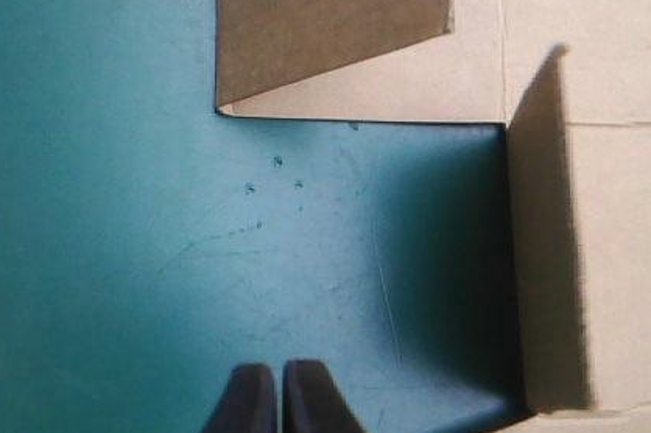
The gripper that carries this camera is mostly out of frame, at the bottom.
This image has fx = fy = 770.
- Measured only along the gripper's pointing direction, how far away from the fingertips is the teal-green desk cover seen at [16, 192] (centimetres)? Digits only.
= 13.9
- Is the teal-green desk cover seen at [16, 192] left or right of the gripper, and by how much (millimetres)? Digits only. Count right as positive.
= -84
